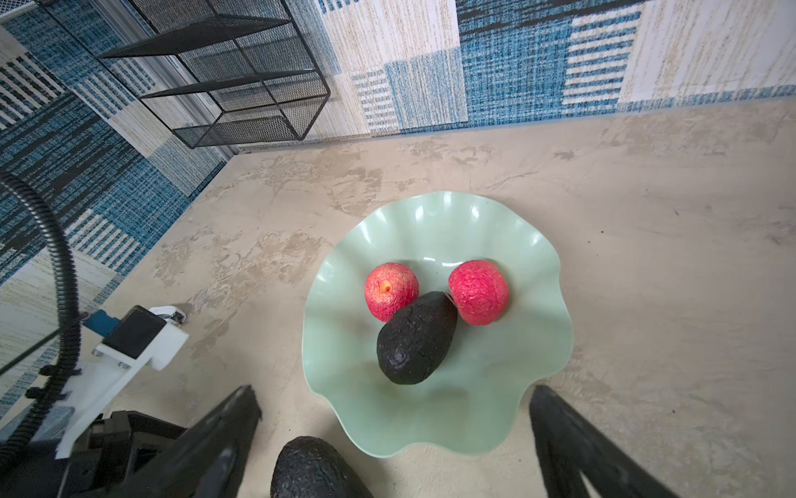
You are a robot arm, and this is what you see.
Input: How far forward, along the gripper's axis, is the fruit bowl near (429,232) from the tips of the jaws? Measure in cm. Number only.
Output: 22.6
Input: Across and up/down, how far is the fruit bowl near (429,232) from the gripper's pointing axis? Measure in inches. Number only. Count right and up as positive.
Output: (+1.7, -1.7)
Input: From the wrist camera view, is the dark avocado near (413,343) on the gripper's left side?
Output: Nope
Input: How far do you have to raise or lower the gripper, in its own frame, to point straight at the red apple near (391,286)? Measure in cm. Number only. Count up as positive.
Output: -6.7
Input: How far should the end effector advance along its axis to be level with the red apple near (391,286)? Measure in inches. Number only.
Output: 6.4
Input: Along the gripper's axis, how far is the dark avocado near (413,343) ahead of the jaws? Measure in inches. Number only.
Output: 4.1
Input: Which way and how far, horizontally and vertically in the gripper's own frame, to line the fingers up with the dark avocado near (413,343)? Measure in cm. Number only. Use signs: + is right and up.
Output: (+1.7, -7.7)
